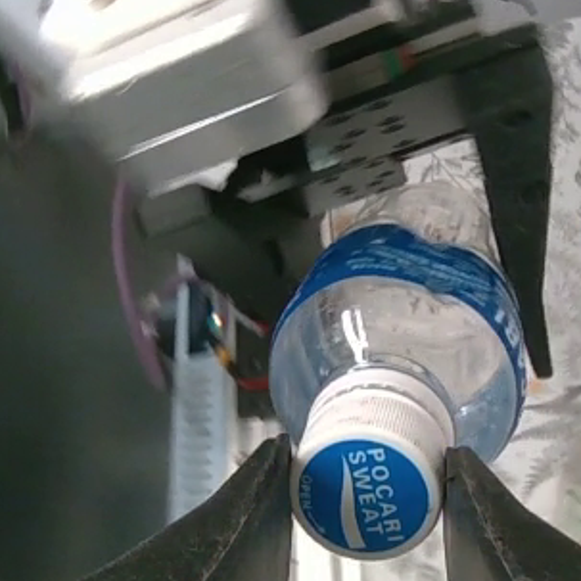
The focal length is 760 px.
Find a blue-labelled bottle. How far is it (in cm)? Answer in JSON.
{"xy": [399, 351], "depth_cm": 17.0}
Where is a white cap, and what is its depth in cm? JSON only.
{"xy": [378, 434], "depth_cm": 13.7}
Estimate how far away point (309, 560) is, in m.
0.087
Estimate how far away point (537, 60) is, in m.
0.168
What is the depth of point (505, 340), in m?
0.180
